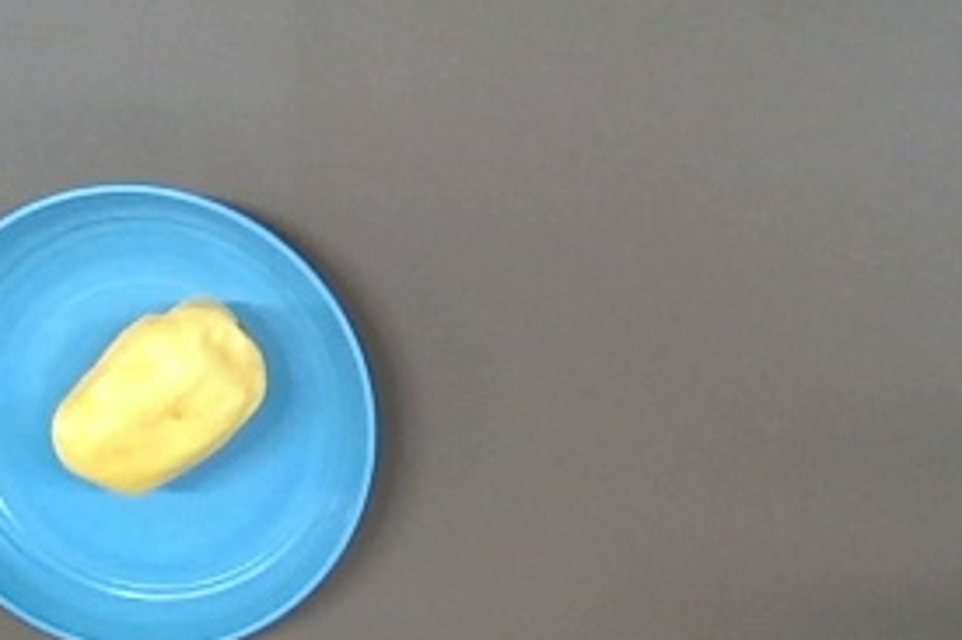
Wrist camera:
After setting the jaws for the yellow potato and then reaching for the light-blue plate at (190, 568), is the jaw gap too wide or too narrow? -> too narrow
Suppose a drawer is sized exactly for the yellow potato. Could the light-blue plate at (190, 568) go in it? -> no
